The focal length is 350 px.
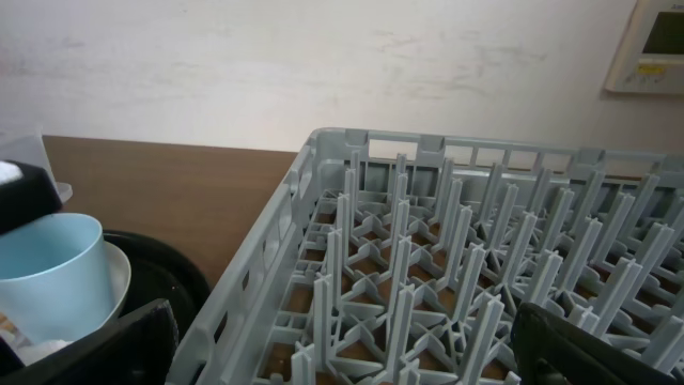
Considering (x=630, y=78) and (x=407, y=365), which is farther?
(x=630, y=78)

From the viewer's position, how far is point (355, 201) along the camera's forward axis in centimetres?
43.6

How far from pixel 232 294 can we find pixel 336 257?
10.7cm

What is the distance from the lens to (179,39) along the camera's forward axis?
1.850ft

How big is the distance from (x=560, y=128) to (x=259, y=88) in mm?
499

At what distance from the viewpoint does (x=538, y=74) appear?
1.713 feet

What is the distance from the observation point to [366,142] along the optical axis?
17.49 inches

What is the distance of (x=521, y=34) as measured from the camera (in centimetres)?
50.0

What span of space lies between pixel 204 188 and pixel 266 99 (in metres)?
0.189

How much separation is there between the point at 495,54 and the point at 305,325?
1.550 ft

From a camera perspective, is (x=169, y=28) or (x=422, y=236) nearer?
(x=422, y=236)

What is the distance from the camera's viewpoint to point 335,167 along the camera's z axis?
46.6cm

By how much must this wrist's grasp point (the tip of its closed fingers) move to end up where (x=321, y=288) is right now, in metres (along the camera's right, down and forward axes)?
(-0.012, 0.032, 0.144)

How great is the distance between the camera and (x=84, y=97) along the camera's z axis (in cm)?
63.2

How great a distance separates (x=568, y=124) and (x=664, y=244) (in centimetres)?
31.7

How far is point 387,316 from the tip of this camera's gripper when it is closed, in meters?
0.212

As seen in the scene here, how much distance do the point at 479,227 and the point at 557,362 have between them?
0.360 metres

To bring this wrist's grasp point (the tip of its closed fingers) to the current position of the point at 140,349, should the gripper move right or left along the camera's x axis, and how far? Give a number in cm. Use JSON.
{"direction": "left", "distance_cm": 4.5}

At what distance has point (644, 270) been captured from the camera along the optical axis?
0.301 metres

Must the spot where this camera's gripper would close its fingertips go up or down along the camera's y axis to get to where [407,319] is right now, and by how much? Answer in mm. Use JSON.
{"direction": "down", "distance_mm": 48}

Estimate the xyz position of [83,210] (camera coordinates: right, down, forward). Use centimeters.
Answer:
(-33.5, 2.4, 45.1)

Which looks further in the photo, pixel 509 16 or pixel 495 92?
pixel 495 92

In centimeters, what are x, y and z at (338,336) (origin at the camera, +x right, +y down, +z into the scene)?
(-0.1, 11.4, 27.2)

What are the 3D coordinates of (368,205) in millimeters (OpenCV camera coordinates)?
(38, 18, 449)

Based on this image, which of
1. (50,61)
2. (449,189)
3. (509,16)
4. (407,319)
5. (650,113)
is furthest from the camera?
(50,61)

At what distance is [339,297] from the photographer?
0.989 feet

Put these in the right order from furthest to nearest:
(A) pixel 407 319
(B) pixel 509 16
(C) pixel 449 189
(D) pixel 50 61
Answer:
(D) pixel 50 61 → (B) pixel 509 16 → (C) pixel 449 189 → (A) pixel 407 319
